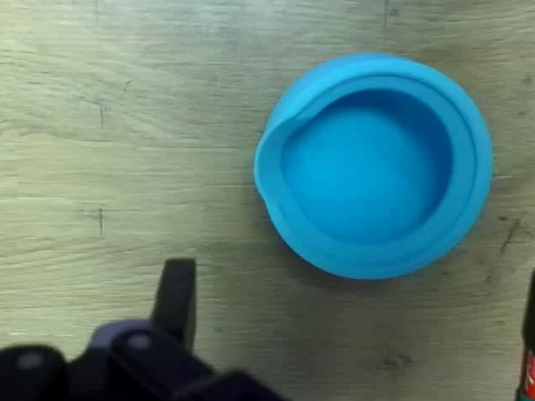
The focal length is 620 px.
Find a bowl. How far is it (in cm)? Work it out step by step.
Location: (372, 156)
Endpoints: (264, 131), (482, 204)
Apparent size = sqrt((482 - 264)^2 + (204 - 131)^2) = 230 px
Physical size: about 10.2 cm
Distance = focal length * physical size / apparent size = 620 * 10.2 / 230 = 27.5 cm
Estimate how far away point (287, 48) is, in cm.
32.8
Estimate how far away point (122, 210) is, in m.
0.36
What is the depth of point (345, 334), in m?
0.39
